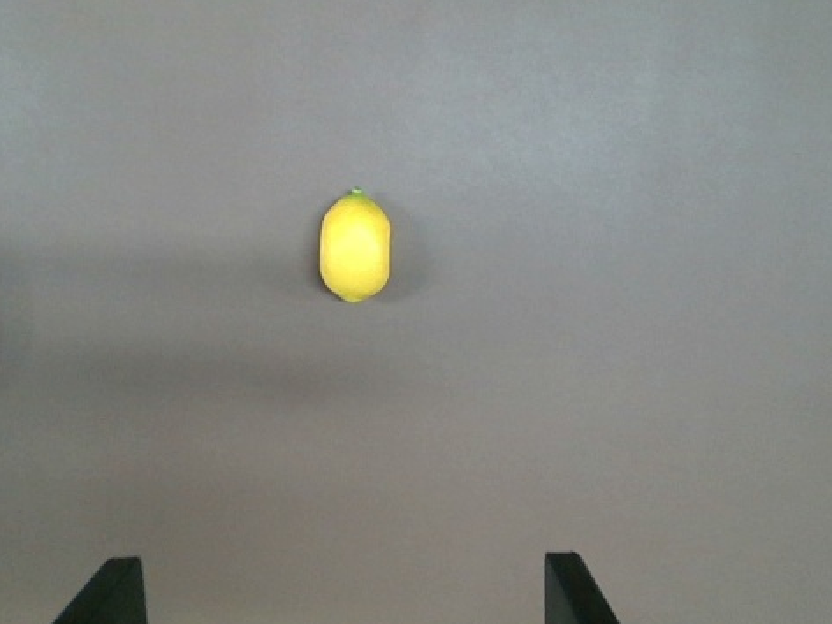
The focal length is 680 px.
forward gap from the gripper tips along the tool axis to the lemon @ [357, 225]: 0.377 m
